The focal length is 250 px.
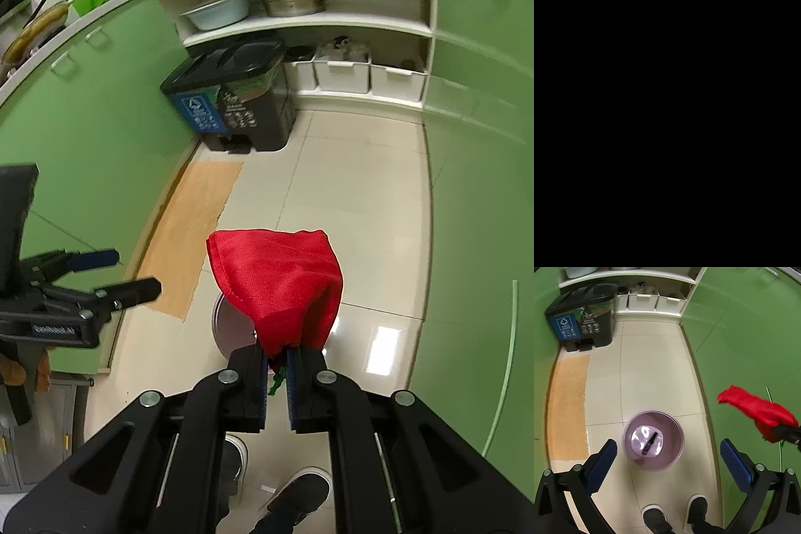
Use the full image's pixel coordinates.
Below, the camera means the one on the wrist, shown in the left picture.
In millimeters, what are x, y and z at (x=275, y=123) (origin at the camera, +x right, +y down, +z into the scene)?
(26, -483, 752)

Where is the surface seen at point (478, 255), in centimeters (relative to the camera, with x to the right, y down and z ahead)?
(32.8, -1.9, 29.1)

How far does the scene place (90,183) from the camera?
577 millimetres

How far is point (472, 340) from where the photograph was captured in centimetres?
25.8

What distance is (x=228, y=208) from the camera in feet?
2.743

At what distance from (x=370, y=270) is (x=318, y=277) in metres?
0.590

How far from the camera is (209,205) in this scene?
86.3 cm

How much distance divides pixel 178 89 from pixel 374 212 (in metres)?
0.741

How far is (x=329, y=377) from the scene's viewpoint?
7.4 cm

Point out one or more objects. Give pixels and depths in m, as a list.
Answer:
- bin (228, 324): 0.535 m
- cloth (277, 280): 0.106 m

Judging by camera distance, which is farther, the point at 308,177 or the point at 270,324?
the point at 308,177

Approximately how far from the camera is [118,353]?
76.9 centimetres

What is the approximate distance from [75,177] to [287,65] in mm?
821

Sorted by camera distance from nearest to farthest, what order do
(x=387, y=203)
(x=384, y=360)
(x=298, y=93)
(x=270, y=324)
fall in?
1. (x=270, y=324)
2. (x=384, y=360)
3. (x=387, y=203)
4. (x=298, y=93)

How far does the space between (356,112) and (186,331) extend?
1034 millimetres

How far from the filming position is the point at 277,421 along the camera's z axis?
0.570 m

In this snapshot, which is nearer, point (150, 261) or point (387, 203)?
point (387, 203)

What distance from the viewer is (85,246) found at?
2.020 ft
